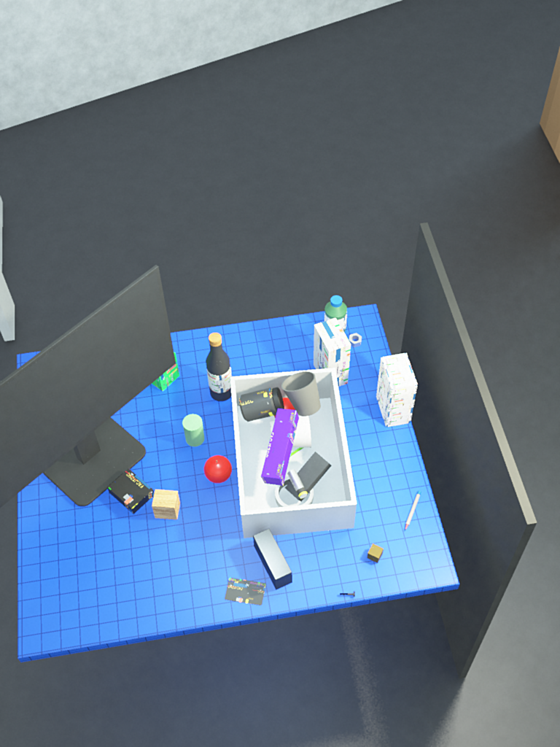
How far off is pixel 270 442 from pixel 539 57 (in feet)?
9.751

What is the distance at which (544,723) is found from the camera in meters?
2.591

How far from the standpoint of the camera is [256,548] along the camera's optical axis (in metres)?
2.139

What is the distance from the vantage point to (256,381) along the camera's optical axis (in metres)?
2.307

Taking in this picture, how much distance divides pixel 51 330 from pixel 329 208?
1.217m

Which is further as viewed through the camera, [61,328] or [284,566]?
[61,328]

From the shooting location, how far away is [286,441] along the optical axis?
2.182 metres

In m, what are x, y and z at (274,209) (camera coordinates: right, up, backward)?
(-0.022, 0.667, -3.786)

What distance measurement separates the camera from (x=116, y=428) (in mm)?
2344

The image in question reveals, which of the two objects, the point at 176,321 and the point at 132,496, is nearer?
the point at 132,496

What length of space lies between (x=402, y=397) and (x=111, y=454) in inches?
28.65

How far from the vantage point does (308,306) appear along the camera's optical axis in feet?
11.438

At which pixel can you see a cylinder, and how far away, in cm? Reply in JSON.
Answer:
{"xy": [193, 430], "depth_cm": 225.9}

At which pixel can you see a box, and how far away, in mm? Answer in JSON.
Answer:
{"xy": [280, 447], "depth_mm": 2178}

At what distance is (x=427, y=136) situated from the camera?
13.227ft

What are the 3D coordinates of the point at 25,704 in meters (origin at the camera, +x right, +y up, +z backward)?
(-0.724, -0.942, -2.644)

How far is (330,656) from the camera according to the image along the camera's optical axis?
8.890ft

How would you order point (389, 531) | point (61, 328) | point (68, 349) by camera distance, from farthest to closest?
point (61, 328) > point (389, 531) > point (68, 349)

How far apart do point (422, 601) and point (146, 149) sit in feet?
7.483
